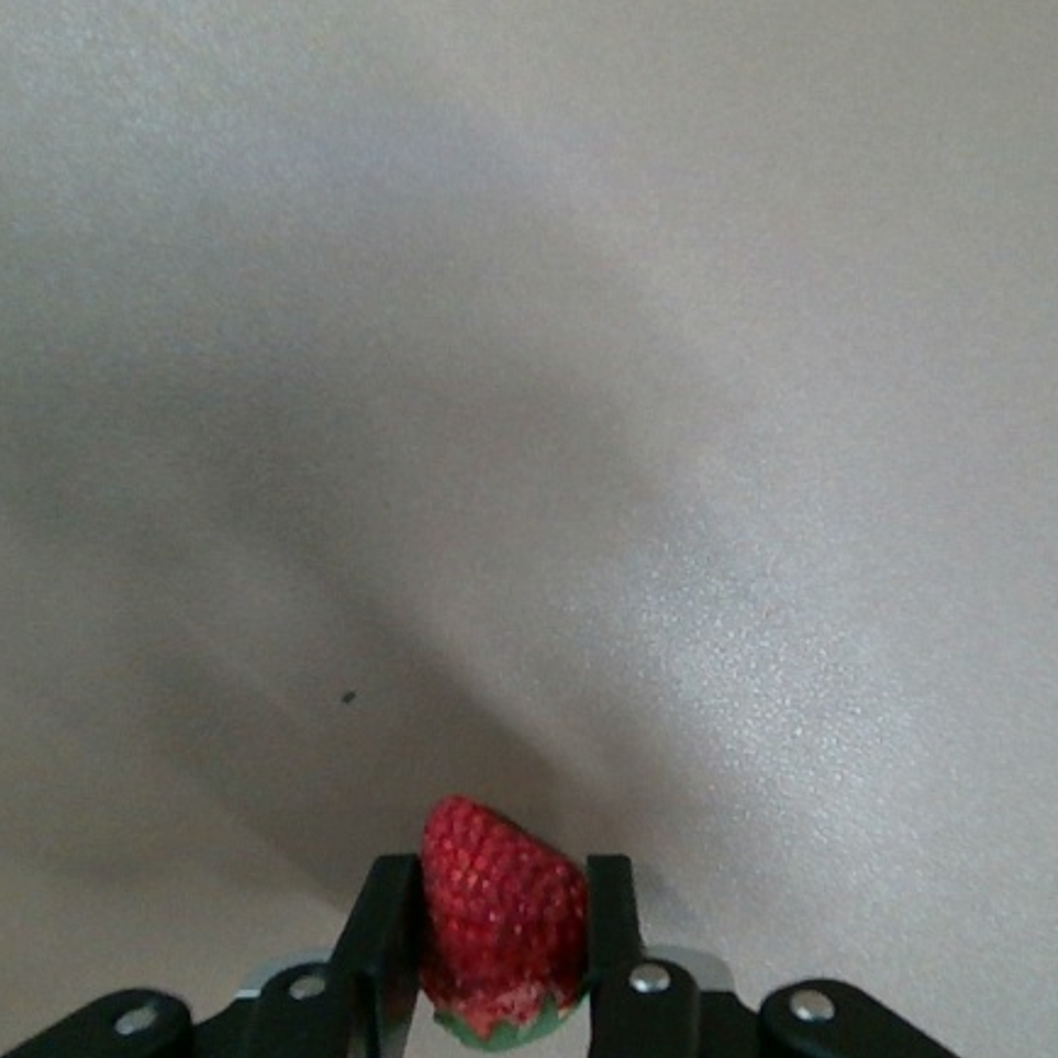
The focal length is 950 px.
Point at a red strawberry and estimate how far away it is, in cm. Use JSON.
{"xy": [503, 964], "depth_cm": 13.6}
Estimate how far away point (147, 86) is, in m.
0.149
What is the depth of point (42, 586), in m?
0.156
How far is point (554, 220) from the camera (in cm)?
15.3
